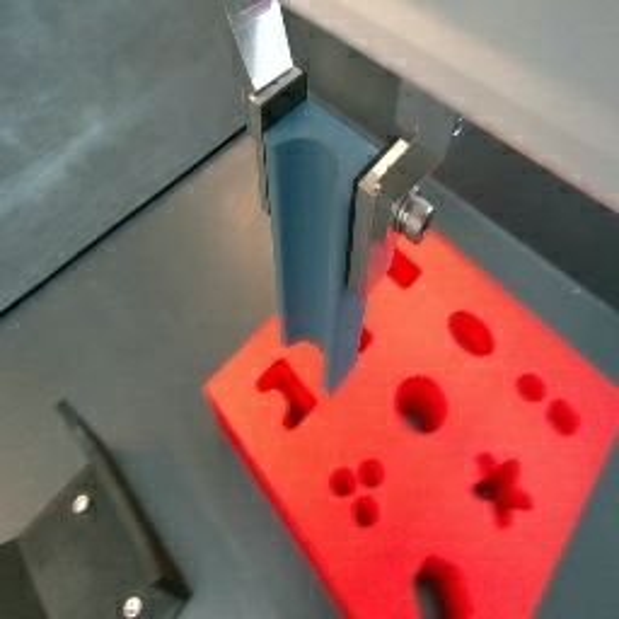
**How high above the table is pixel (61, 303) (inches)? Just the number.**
0.0

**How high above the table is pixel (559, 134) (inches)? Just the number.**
10.4

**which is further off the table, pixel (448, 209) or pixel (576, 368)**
pixel (576, 368)

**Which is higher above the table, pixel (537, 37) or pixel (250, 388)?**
pixel (537, 37)

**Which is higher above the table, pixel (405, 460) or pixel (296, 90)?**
pixel (296, 90)

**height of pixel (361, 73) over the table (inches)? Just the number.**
1.9

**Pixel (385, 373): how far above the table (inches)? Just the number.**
1.9

